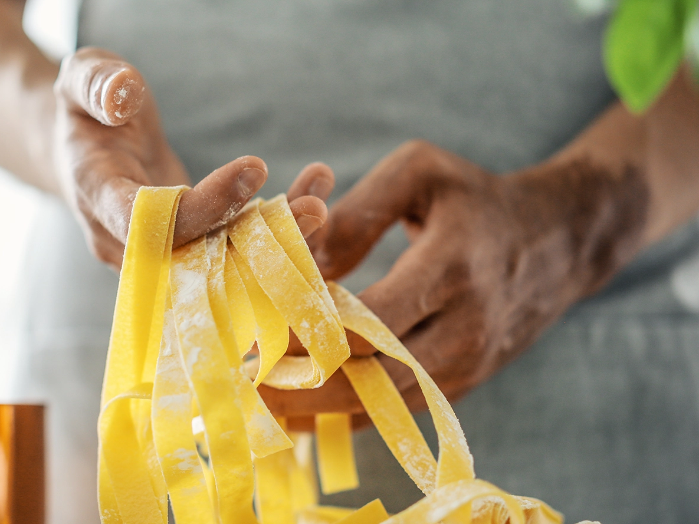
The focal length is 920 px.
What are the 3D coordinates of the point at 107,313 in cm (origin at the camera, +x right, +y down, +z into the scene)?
(-17, 4, 65)

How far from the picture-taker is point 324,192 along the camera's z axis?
43cm

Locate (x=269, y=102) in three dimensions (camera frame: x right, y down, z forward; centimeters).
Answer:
(-6, -11, 65)

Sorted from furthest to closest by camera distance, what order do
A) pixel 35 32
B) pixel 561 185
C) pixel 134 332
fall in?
pixel 35 32, pixel 561 185, pixel 134 332

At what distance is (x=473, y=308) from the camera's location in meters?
0.50

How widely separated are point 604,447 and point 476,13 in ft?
1.04

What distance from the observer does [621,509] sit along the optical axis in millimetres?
632

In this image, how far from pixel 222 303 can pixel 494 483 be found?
13.1 inches

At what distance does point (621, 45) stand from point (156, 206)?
174mm

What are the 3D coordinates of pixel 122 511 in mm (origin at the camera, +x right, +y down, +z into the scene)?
(-85, 94, 338)

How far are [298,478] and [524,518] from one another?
0.13 m

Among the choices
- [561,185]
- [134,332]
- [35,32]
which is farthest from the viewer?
[35,32]

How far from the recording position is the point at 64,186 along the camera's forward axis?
1.66 feet

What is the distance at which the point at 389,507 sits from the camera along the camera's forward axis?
22.7 inches

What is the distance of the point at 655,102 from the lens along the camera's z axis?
66 centimetres

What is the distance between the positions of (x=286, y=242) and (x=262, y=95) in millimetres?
317

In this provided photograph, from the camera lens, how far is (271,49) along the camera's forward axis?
0.66m

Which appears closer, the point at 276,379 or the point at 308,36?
the point at 276,379

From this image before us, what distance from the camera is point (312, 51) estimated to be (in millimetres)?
662

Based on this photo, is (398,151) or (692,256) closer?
(398,151)

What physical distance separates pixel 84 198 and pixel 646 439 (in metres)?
0.42

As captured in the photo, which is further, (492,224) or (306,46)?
(306,46)

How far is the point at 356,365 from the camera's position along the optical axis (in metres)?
0.40
